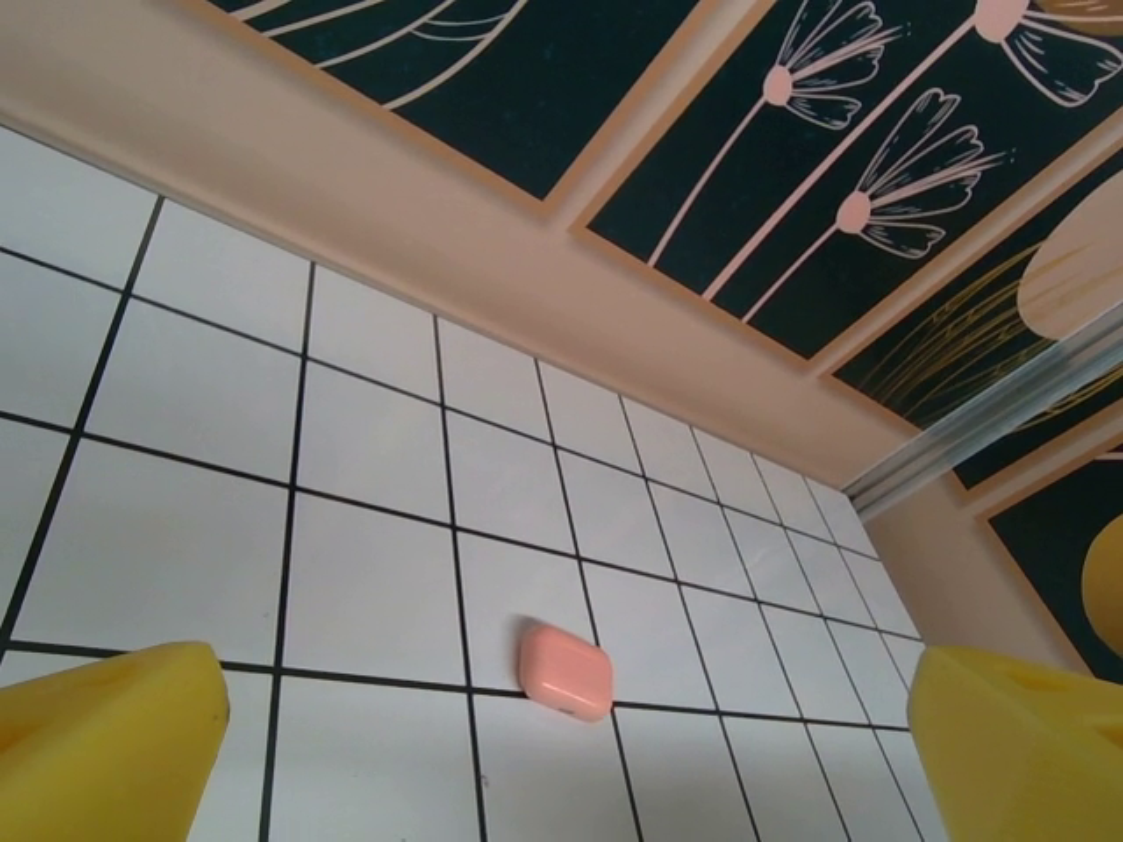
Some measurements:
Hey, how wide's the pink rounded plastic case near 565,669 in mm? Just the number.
58
